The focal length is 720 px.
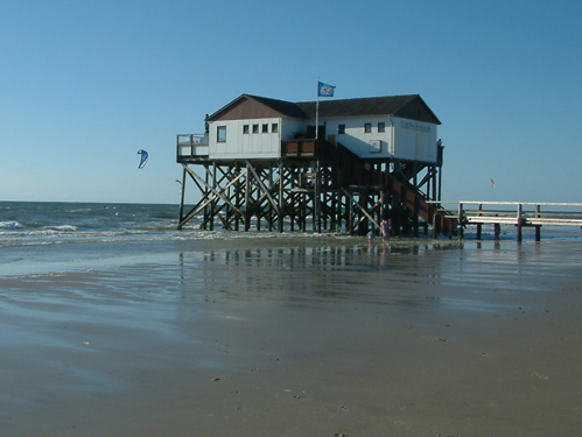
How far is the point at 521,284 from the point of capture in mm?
15221

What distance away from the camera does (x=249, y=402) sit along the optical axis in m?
6.22

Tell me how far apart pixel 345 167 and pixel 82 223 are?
31.2 m

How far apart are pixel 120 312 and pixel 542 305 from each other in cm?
678

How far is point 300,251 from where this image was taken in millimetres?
25659

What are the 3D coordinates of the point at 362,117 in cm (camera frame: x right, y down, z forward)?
(381, -548, 3909)

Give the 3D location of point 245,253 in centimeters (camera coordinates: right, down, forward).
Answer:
(-155, 119, 2444)

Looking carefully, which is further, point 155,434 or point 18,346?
point 18,346

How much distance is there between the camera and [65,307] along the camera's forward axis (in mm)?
11492

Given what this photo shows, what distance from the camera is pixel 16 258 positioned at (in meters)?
22.6

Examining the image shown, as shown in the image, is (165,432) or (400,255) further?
(400,255)

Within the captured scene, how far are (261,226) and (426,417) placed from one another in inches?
1827

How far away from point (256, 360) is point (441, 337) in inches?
105

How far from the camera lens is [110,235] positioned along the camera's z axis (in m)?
38.9

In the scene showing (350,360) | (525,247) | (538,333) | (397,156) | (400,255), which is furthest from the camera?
(397,156)

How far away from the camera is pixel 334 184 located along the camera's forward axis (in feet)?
131

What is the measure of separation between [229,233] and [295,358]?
31808 millimetres

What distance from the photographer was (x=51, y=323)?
9.95 m

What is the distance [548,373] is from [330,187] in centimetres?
3240

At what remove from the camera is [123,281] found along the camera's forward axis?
605 inches

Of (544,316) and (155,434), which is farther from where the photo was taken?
(544,316)

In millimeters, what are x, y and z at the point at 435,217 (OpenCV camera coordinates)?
(7037, -70, 35917)

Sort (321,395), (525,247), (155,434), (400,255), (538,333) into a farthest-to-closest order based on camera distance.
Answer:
1. (525,247)
2. (400,255)
3. (538,333)
4. (321,395)
5. (155,434)
